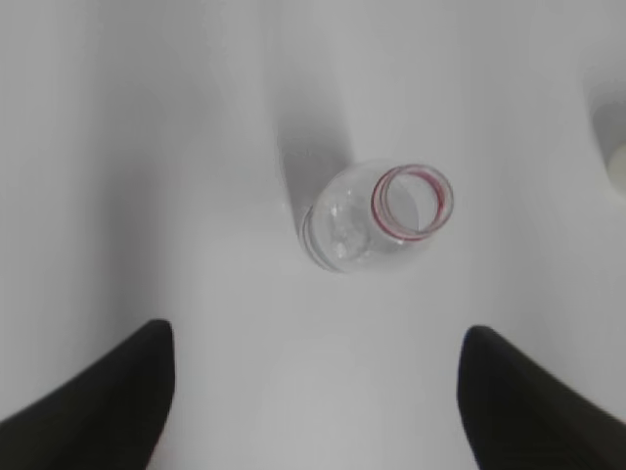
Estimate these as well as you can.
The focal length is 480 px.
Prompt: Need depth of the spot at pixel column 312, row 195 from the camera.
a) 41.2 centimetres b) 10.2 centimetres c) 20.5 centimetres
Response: a

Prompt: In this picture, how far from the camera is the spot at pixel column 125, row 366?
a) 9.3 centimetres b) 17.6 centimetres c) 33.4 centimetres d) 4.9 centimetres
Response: a

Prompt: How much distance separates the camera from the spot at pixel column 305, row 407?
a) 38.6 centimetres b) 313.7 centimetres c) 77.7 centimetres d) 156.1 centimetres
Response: a

